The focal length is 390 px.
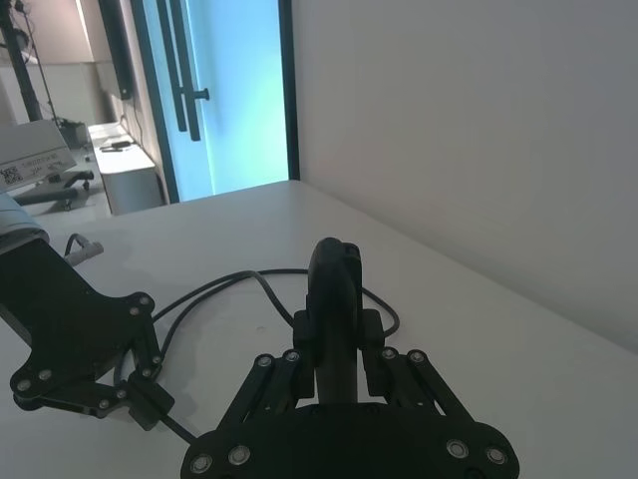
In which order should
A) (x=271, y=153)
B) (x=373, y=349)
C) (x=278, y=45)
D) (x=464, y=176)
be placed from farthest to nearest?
(x=271, y=153) → (x=278, y=45) → (x=464, y=176) → (x=373, y=349)

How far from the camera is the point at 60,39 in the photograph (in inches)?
126.71

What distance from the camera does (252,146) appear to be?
1.017m

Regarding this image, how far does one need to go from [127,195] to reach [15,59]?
1484 mm

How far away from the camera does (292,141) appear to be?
77.0cm

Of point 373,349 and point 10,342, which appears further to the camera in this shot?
point 10,342

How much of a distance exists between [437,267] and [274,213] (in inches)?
10.72

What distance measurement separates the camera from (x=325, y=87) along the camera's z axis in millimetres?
656

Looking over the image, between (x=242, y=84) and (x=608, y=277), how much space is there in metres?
0.871

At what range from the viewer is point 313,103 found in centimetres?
69.7

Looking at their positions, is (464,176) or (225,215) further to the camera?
(225,215)

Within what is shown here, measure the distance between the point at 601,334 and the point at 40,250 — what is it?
19.36 inches

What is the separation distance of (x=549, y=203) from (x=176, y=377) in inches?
15.38

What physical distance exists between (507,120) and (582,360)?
24.4 cm

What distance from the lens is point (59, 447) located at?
0.890 feet

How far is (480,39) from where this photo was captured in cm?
40.7

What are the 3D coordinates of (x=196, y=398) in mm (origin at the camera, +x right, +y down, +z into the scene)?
(-96, 123, 302)

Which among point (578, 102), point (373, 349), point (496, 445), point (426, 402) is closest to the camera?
point (496, 445)

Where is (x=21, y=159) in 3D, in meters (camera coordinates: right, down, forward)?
(-0.134, -0.036, 0.174)

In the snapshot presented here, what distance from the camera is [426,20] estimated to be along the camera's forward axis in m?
0.456

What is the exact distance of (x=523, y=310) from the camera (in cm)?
40.3

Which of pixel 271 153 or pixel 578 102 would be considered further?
pixel 271 153

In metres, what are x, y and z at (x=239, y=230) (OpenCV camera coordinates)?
(-0.119, -0.014, 0.577)
